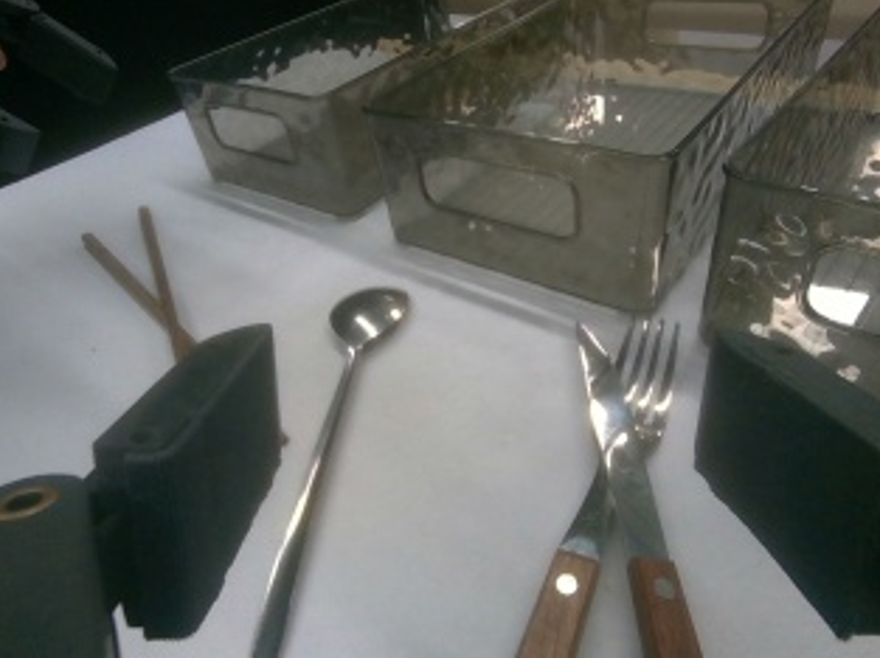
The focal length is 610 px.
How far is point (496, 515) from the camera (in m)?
0.20
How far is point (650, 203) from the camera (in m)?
0.23
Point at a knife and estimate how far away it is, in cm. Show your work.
Position in the image: (572, 597)
Endpoints: (552, 559), (597, 575)
Span in pixels = √((597 - 552)² + (575 - 559)²) = 48 px
Actual span ≈ 1.3 cm
Depth = focal length × actual span / span in pixels = 610 × 1.3 / 48 = 16.5 cm
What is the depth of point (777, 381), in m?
0.08
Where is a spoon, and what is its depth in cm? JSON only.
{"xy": [369, 313], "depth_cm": 29.5}
